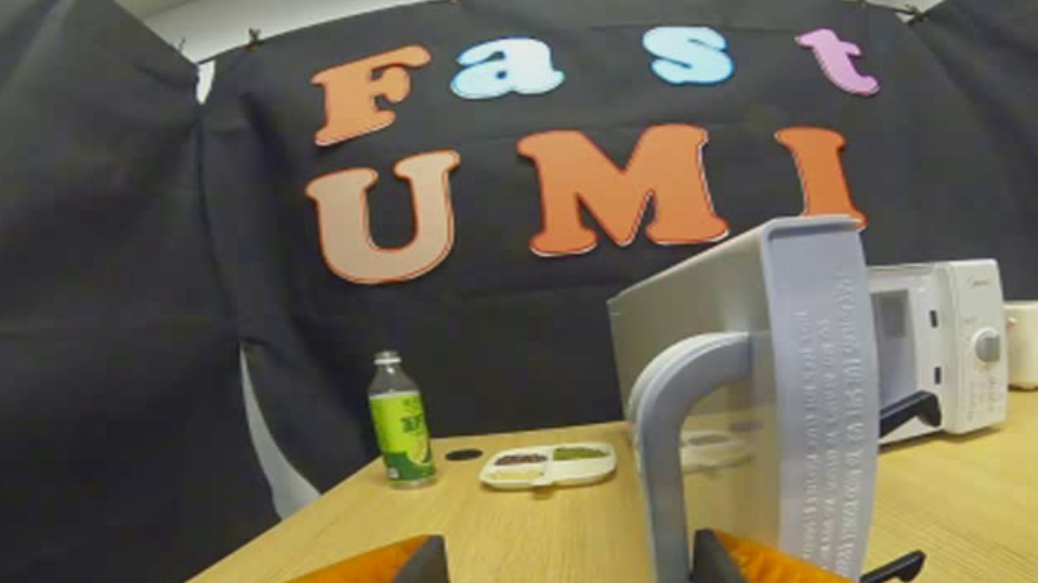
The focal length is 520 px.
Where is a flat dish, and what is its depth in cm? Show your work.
Location: (549, 465)
Endpoints: (479, 471), (615, 462)
Size in pixels = sqrt((615 - 479)^2 + (471 - 462)^2) = 136 px
Real size: about 17.1 cm
Distance from the camera = focal length * real size / size in pixels = 520 * 17.1 / 136 = 65.4 cm
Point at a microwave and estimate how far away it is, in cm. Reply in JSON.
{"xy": [940, 345], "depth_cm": 45.6}
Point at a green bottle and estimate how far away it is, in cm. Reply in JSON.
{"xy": [399, 421], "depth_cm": 58.8}
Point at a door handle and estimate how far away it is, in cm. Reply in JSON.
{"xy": [672, 477], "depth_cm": 14.3}
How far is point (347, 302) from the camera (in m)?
0.982
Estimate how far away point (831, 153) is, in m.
0.835
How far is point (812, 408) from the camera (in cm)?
13.5
